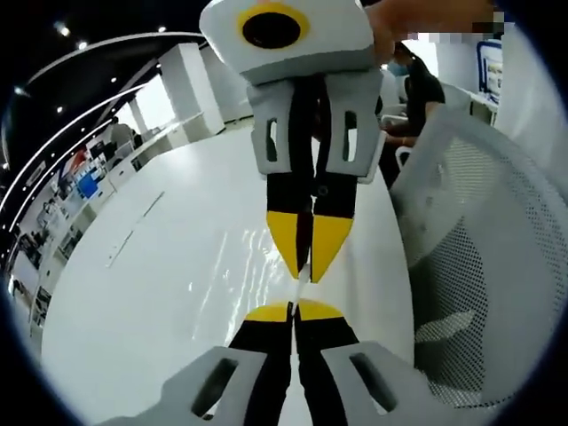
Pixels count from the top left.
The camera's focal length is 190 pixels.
Answer this for the image: point (209, 182) closer to the camera than the glossy white table near (160, 266)?
(A) No
(B) Yes
=> A
Under 10 centimeters from the camera, point (171, 233)?
(A) No
(B) Yes
=> A
Between point (169, 296) and point (229, 82), how far is it?
(A) 1001.0 centimeters
(B) 464.4 centimeters
=> B
From where this photo was taken, how far away is point (169, 296)?
(A) 19.9 centimeters
(B) 9.4 centimeters
(C) 4.4 centimeters
=> A
Which one's further back, point (182, 329) or point (230, 107)?
(A) point (230, 107)
(B) point (182, 329)
=> A
